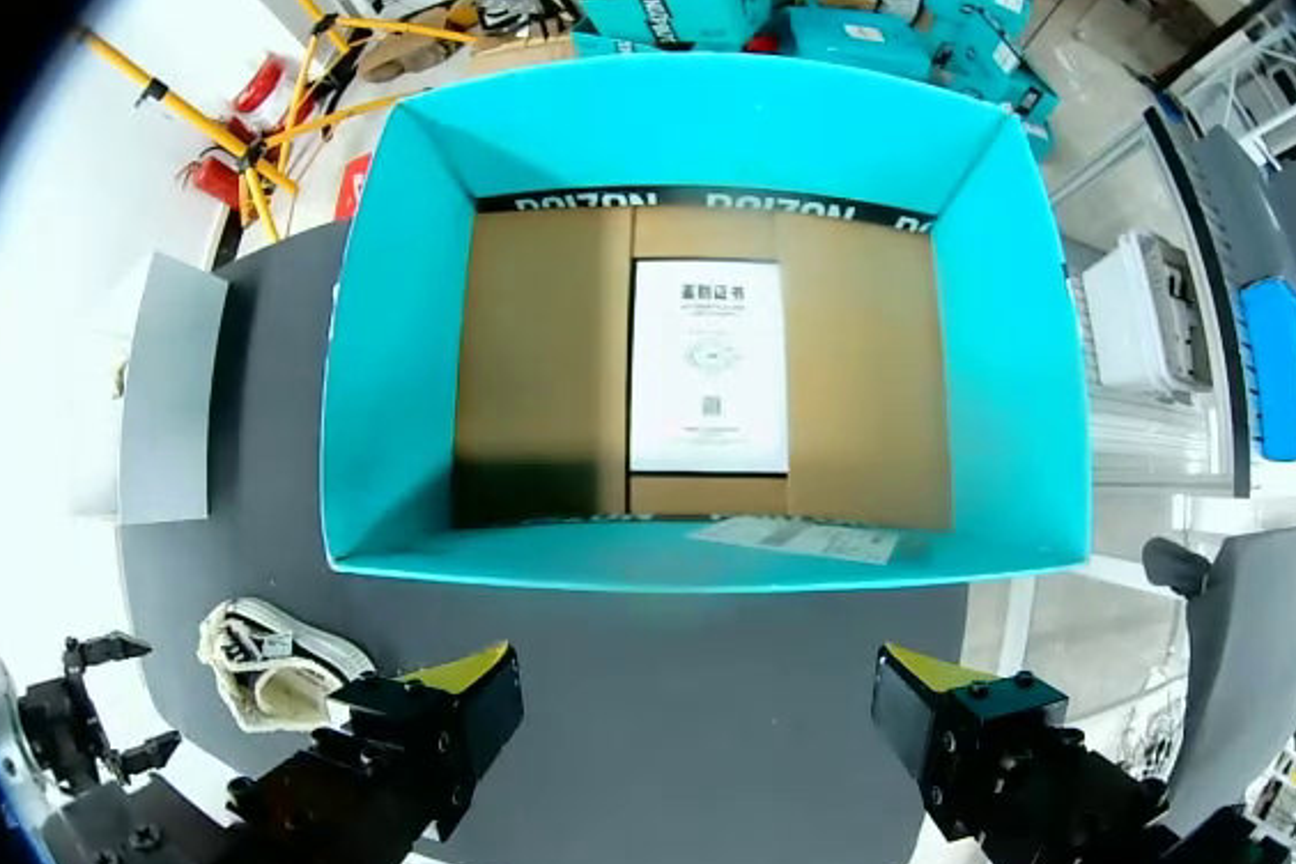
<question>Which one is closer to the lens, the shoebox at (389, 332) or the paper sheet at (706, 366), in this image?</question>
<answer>shoebox</answer>
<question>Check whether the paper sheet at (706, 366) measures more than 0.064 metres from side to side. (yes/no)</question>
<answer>Yes</answer>
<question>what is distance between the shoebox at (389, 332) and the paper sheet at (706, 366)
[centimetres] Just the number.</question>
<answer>22.1</answer>
